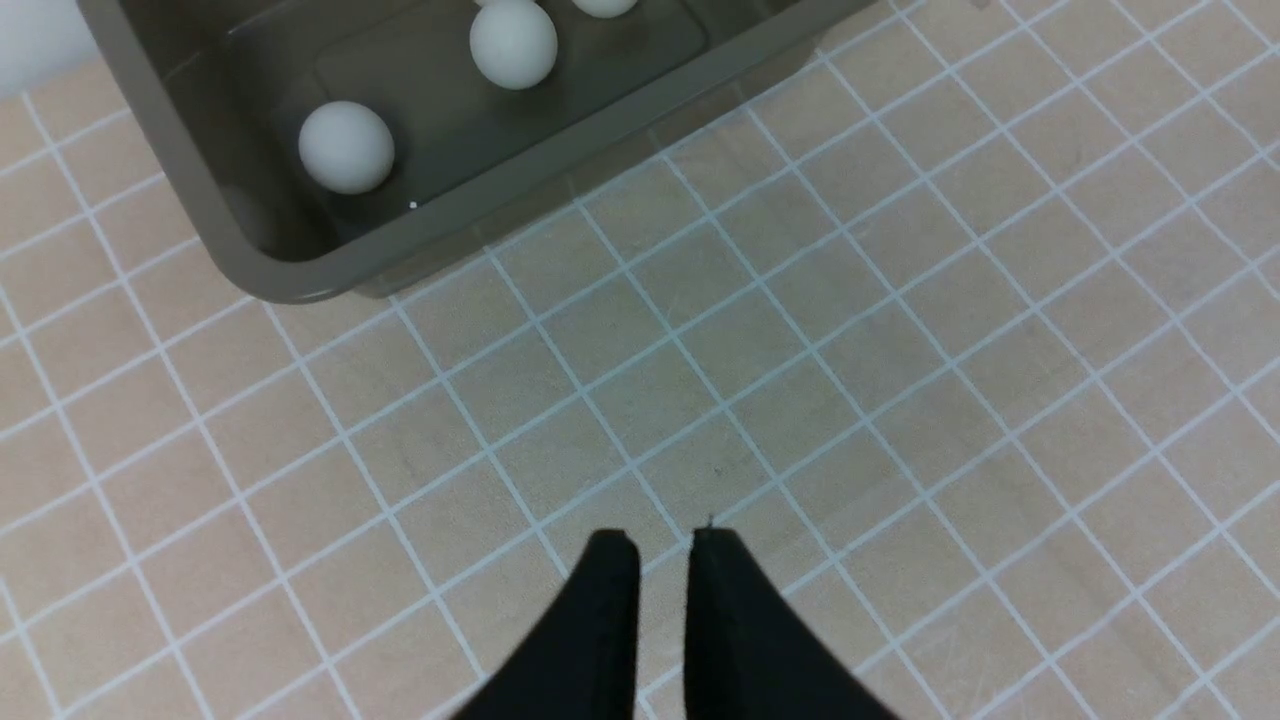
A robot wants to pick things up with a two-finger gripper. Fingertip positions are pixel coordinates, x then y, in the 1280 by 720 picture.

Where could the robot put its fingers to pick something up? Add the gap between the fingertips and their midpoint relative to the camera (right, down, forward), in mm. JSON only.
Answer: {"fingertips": [[326, 99], [383, 238]], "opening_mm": 79, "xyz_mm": [-133, -94, 417]}

